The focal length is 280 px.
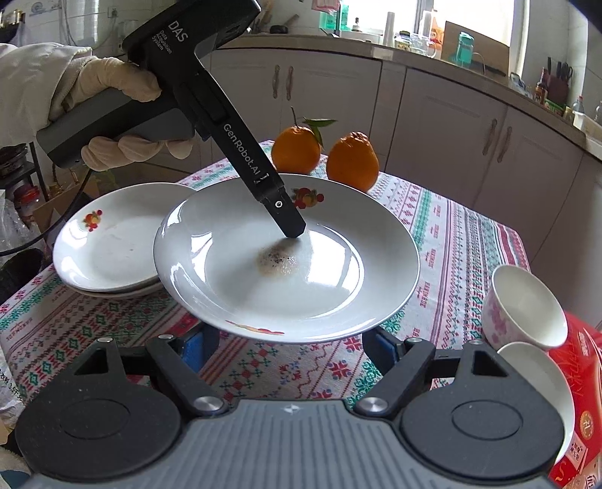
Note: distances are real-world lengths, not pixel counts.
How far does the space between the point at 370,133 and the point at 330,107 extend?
0.18 m

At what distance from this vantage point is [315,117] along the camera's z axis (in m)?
0.99

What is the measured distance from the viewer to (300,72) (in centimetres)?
89.4

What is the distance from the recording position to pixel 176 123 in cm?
16.7

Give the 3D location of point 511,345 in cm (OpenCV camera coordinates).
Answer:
(16.8, 6.7, 15.8)

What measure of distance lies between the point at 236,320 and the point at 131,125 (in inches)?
6.02

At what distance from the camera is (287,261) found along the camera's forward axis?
6.95 inches

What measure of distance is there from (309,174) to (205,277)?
1.117 feet

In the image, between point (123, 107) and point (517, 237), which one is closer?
point (123, 107)

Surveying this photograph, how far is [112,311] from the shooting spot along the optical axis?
21.3cm

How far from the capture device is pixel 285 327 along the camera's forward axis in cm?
13.7

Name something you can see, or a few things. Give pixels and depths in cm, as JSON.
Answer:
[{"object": "tablecloth", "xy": [444, 241], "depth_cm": 34.8}]

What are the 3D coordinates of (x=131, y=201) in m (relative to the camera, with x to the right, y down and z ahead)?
(-0.198, -0.070, 0.301)

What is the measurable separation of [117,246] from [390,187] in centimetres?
41.9

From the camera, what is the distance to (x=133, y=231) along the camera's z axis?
28.6 cm

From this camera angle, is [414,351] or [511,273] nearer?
[414,351]

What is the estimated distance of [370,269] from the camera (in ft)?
0.57

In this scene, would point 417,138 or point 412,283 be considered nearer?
point 412,283
